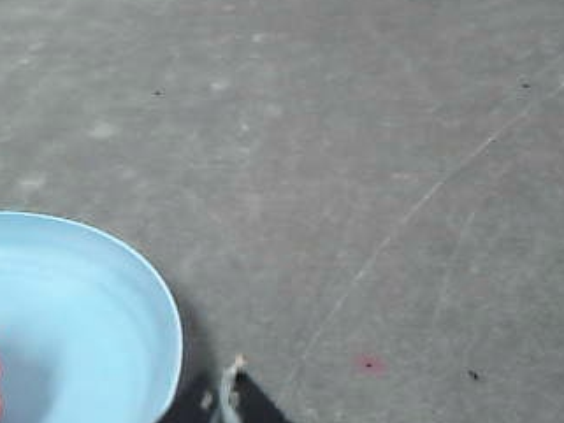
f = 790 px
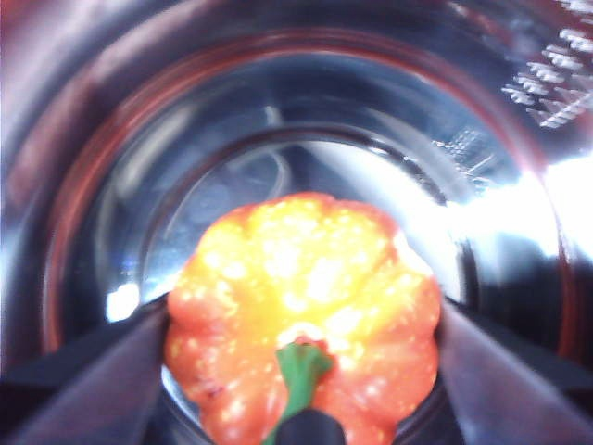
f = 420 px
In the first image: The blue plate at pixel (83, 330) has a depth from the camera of 31.0 centimeters.
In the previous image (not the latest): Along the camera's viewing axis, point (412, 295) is 32.8 centimeters out.
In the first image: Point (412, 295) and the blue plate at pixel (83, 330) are 13.4 centimeters apart.
